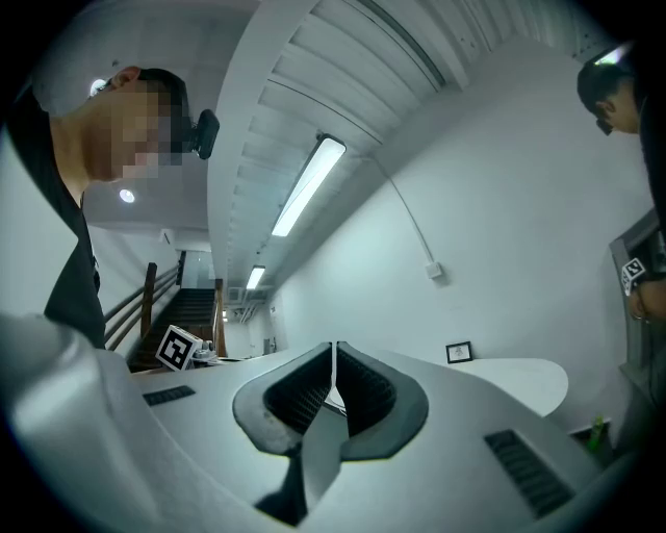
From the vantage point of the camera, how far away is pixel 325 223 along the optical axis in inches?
78.87

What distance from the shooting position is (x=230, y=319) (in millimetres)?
4127

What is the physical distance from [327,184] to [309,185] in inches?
22.05

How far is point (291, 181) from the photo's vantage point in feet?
5.031

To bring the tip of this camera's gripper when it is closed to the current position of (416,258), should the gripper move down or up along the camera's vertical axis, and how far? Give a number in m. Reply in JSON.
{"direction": "up", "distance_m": 0.099}

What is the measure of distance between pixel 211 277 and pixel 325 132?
3.991 metres

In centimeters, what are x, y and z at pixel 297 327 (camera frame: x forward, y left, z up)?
(254.5, 58.2, -105.9)

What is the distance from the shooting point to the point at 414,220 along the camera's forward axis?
3.409 ft

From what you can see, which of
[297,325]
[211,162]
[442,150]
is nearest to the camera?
[442,150]

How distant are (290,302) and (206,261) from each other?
270.1cm

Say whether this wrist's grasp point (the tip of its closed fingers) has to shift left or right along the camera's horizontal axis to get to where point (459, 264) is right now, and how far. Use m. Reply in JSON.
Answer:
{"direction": "right", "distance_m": 0.771}

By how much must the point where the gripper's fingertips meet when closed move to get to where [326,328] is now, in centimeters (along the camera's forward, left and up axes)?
(175.2, 5.5, -72.6)

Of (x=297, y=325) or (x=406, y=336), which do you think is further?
(x=297, y=325)

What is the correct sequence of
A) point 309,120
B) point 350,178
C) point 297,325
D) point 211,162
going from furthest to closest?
1. point 297,325
2. point 350,178
3. point 309,120
4. point 211,162

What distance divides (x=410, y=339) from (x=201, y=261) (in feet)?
15.303

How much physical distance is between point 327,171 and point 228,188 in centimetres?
89.9

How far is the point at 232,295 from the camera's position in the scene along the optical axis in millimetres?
3675

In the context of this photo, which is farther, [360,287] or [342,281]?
[342,281]

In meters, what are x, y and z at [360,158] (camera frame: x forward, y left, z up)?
(1.418, -0.300, 1.092)

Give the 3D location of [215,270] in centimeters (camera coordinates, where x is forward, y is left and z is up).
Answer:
(239.0, 201.3, -8.5)

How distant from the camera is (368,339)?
4.322 feet

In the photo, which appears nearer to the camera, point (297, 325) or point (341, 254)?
point (341, 254)

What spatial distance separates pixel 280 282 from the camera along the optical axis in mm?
3329

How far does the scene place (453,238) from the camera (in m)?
0.819

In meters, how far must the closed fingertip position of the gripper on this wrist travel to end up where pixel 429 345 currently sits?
1.132

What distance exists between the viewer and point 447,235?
0.846 meters

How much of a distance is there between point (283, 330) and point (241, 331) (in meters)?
2.174
